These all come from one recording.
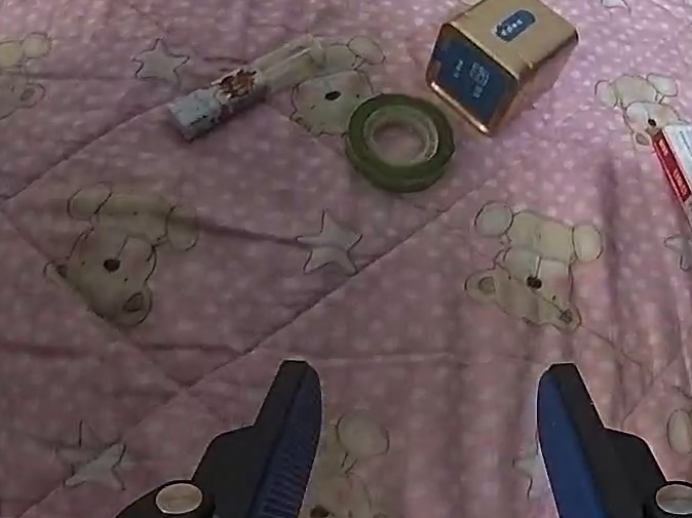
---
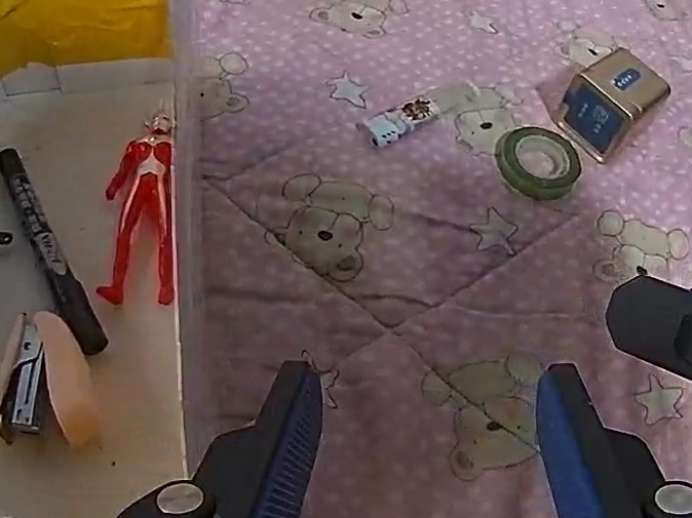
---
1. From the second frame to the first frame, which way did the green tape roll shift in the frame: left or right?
left
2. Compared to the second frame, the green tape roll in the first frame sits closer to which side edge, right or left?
left
